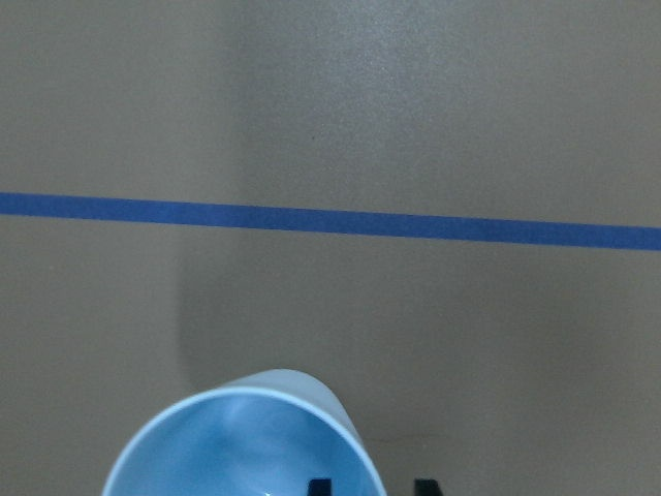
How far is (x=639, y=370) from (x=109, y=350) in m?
0.24

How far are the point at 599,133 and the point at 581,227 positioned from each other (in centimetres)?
4.4

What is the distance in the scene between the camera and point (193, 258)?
21.8 centimetres

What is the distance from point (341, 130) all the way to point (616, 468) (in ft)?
0.64

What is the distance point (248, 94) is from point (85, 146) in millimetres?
80

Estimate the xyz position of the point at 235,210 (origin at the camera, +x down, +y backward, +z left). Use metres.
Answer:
(-0.017, -0.219, 0.043)

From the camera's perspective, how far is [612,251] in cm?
21.4

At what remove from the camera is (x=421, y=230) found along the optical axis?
21.6 cm

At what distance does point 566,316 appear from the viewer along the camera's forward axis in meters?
0.21

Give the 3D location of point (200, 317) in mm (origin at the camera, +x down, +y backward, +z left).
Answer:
(32, -217, 59)

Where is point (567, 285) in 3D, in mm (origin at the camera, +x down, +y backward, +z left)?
(18, -213, -106)

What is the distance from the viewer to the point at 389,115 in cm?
22.1

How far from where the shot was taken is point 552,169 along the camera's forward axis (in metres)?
0.22

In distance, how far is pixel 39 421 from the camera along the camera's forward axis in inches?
8.48

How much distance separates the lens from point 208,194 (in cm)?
22.0

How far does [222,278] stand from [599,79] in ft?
0.64

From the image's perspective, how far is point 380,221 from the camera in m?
0.22

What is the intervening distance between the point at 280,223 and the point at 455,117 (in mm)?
95
